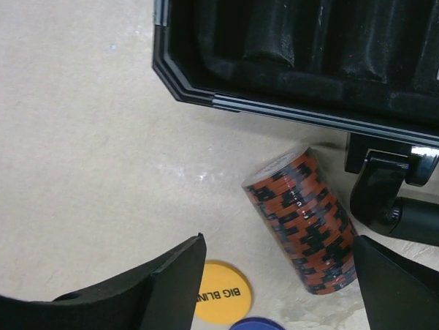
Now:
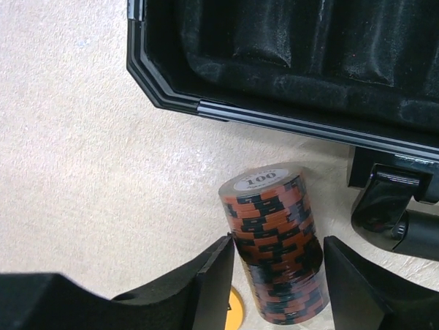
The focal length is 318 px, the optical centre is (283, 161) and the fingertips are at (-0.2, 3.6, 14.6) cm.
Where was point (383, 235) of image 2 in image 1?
[379, 219]
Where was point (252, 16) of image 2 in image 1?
[259, 22]
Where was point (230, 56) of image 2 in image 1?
[240, 58]
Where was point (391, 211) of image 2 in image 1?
[386, 196]
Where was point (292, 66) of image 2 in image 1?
[295, 66]
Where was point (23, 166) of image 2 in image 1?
[52, 161]
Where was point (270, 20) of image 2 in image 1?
[275, 25]
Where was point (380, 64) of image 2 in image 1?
[374, 64]
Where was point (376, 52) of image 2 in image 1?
[370, 52]
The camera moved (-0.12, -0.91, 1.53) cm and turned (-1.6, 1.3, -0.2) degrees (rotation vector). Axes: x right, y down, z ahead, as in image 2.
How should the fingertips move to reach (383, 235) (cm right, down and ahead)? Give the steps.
Match in image 1: (379, 219)
Lens distortion: small
Without the rotation = (379, 219) rotated by (1.6, -1.3, 0.2) degrees = (371, 210)
Disparity in y = 210 - 235 = -25 px
Pixels from centre = 210 - 161 = 49 px
Depth = (focal length × move down - pixels from centre × move ahead) / disparity = (318 × (-0.91) - 49 × 1.53) / (-25) = (-289.38 - 74.97) / (-25) = -364.35 / (-25) = 14.6 cm
Right of the camera = (x - centre x) × depth / focal length = (383 - 283) × 14.6 / 318 = 4.6 cm
Down from the camera = (y - centre y) × depth / focal length = (235 - 161) × 14.6 / 318 = 3.4 cm
Offset = (right, down, depth) - fingertips = (4.6, 3.4, 14.6) - (-0.2, 3.6, 14.6) = (4.8, -0.2, 0.0) cm
Would the fingertips close on that exact spot? maybe
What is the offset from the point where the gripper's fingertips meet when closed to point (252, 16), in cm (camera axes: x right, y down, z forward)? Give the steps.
Match in image 1: (259, 22)
Lens distortion: small
Without the rotation = (259, 22) rotated by (1.6, -1.3, 0.2) degrees = (252, 11)
Disparity in y = 11 - 16 = -5 px, too small to triangulate
Estimated depth ≈ 13.4 cm
Right of the camera = (x - centre x) × depth / focal length = (252 - 283) × 13.4 / 318 = -1.3 cm
Down from the camera = (y - centre y) × depth / focal length = (16 - 161) × 13.4 / 318 = -6.1 cm
Offset = (right, down, depth) - fingertips = (-1.3, -6.1, 13.4) - (-0.2, 3.6, 14.6) = (-1.1, -9.7, -1.2) cm
Would the fingertips close on that exact spot? no
